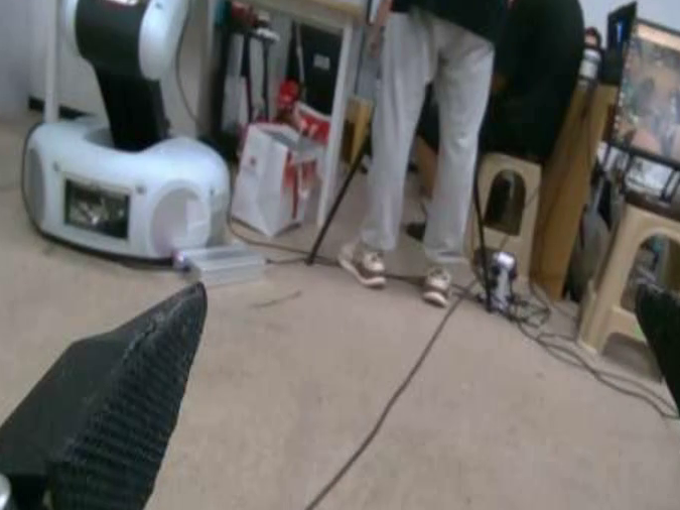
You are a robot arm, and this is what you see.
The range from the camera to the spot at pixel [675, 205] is 1507 mm.
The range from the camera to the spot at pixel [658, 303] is 108 mm.
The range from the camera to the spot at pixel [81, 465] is 76 mm.
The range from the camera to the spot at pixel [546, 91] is 1770 mm.
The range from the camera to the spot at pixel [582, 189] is 1732 mm.
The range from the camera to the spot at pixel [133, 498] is 92 mm.
